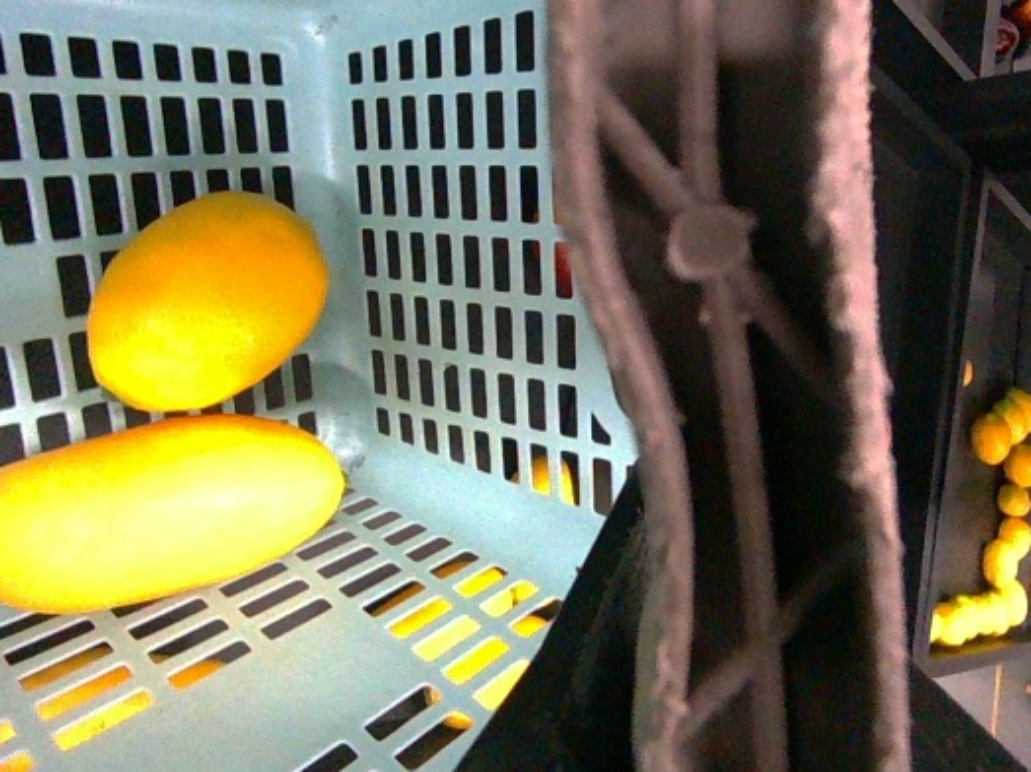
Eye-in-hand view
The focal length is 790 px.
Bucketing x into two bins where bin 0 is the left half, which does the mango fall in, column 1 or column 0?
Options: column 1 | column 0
column 0
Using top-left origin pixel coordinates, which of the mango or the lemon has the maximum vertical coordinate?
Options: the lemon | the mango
the mango
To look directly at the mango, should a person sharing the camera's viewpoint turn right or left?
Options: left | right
left
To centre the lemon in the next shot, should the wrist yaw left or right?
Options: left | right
left
